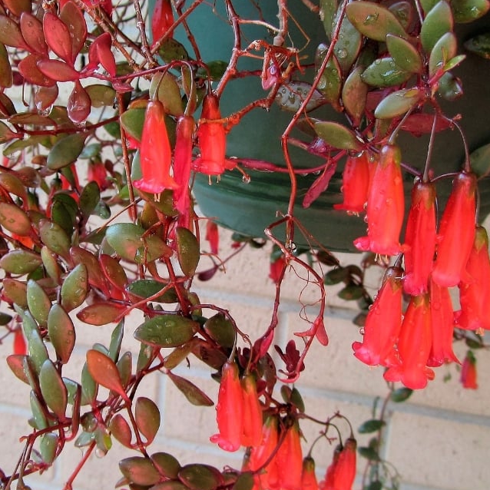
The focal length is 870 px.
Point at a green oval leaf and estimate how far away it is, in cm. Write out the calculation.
Pixel: (165, 331)
Edge pixels: (133, 333), (196, 328)
Apparent size = sqrt((196 - 133)**2 + (333 - 328)**2) = 63 px
Real size ~ 1.7 cm
Depth = focal length * real size / apparent size = 870 * 1.7 / 63 = 23.5 cm
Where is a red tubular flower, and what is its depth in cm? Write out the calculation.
Pixel: (455, 231)
Edge pixels: (445, 286), (468, 173)
Apparent size = sqrt((468 - 445)**2 + (286 - 173)**2) = 115 px
Real size ~ 2.9 cm
Depth = focal length * real size / apparent size = 870 * 2.9 / 115 = 21.9 cm
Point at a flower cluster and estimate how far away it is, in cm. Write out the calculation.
Pixel: (423, 276)
Edge pixels: (394, 146), (425, 385)
Apparent size = sqrt((425 - 394)**2 + (385 - 146)**2) = 241 px
Real size ~ 6.5 cm
Depth = focal length * real size / apparent size = 870 * 6.5 / 241 = 23.5 cm
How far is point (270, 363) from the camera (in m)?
0.26
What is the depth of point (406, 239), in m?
0.23
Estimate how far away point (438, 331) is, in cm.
23.6
